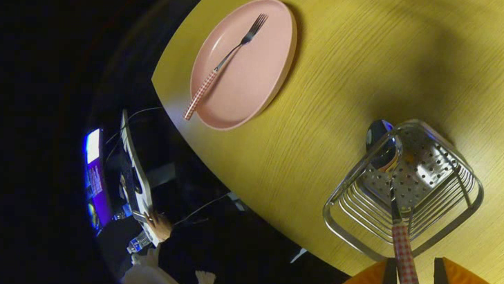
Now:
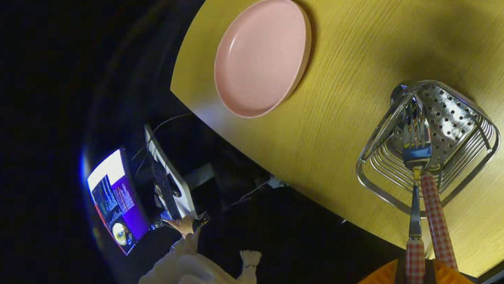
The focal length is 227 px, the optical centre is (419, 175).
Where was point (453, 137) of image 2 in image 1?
[428, 181]
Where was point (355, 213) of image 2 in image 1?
[316, 245]
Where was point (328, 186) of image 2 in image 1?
[288, 215]
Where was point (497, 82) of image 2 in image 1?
[480, 126]
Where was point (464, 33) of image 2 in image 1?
[456, 69]
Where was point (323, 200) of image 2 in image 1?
[283, 228]
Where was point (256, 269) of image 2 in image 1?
out of view
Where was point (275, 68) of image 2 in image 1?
[252, 78]
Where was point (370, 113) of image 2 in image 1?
[343, 144]
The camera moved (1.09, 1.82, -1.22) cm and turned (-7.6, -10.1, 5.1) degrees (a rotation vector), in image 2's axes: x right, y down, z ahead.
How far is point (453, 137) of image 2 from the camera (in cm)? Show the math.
Match in image 1: (428, 181)
Lens distortion: too large to triangulate
Depth ≈ 23.3 cm
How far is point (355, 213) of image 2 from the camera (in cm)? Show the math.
Match in image 1: (316, 245)
Lens distortion: too large to triangulate
Depth ≈ 32.0 cm
